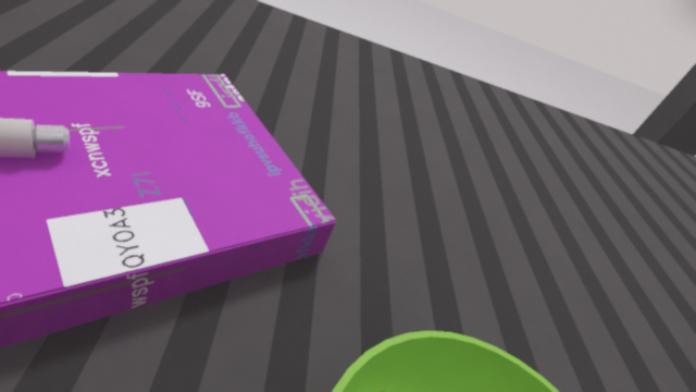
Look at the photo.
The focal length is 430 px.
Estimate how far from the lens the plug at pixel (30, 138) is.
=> Roughly 19.2 cm
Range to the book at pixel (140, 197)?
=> Roughly 20.6 cm
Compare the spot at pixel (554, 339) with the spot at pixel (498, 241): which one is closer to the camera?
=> The spot at pixel (554, 339)
